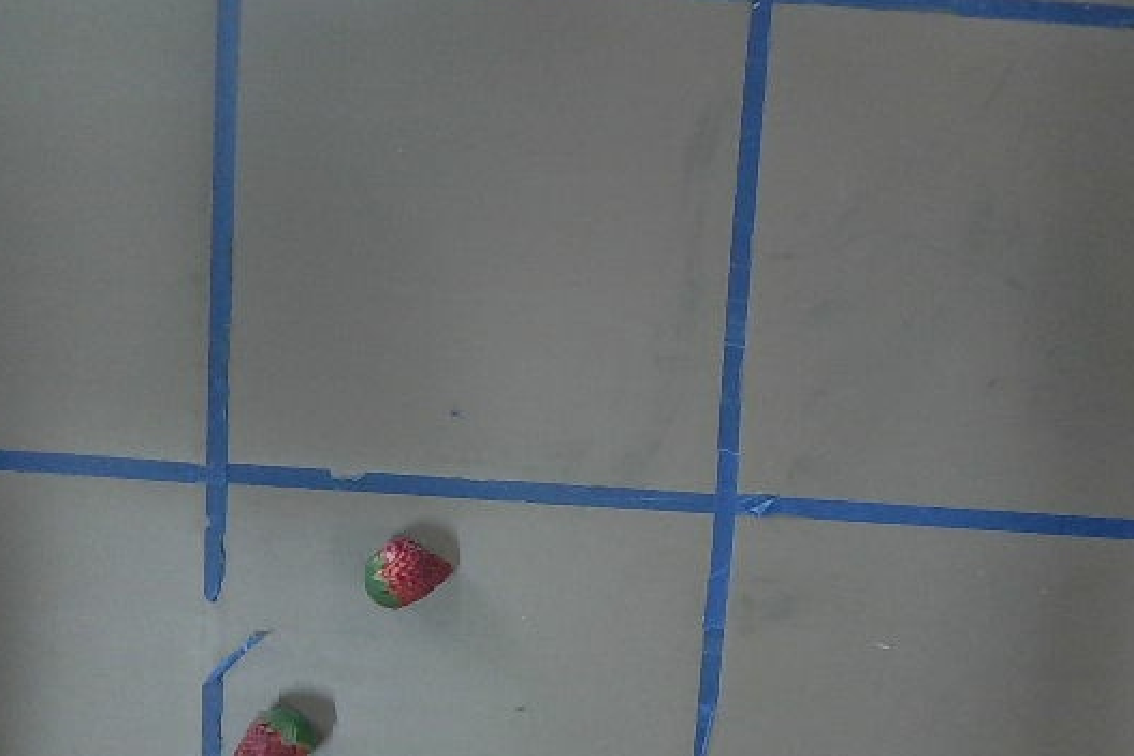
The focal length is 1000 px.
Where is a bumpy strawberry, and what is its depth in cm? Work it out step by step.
Location: (404, 570)
Edge pixels: (372, 598), (428, 551)
Size in the image = √((428 − 372)² + (598 − 551)²) = 73 px
Real size ≈ 3.3 cm
Distance = focal length × real size / size in the image = 1000 × 3.3 / 73 = 45.2 cm
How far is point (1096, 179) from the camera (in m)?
0.464
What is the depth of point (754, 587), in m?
0.486
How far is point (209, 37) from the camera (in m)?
0.452
